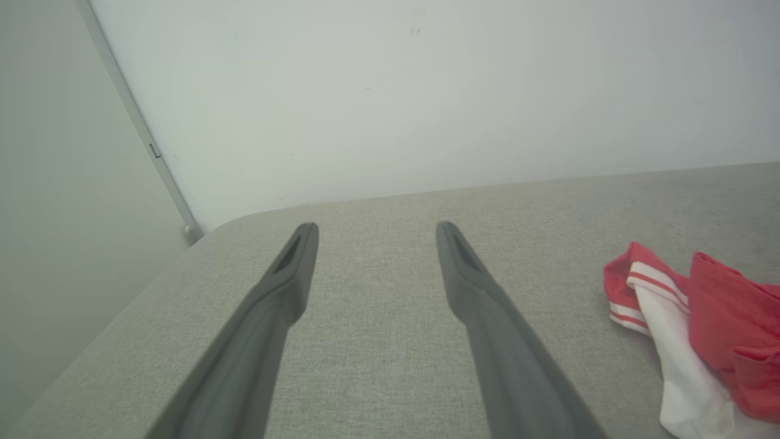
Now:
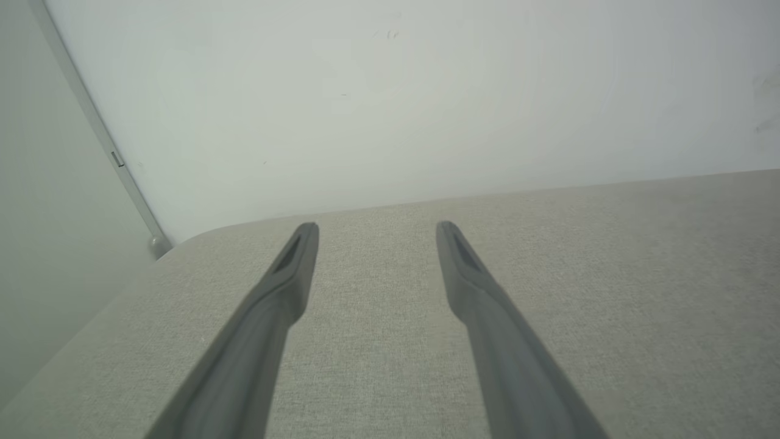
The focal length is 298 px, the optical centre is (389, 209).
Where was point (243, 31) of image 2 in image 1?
[273, 29]
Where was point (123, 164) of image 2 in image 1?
[159, 156]
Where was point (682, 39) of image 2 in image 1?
[703, 31]
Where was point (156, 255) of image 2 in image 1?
[188, 242]
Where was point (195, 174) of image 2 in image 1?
[226, 165]
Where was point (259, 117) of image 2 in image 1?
[287, 111]
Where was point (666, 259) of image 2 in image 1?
[680, 240]
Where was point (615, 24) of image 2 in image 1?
[635, 16]
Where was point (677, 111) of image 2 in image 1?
[698, 103]
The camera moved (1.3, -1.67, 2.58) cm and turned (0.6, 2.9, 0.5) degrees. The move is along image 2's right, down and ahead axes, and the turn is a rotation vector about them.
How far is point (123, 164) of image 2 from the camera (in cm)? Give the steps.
Match in image 1: (159, 156)
Lens distortion: too large to triangulate
Depth by eye ≈ 70.2 cm
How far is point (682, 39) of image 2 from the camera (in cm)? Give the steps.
Match in image 1: (703, 31)
Lens distortion: too large to triangulate
Depth by eye ≈ 50.4 cm
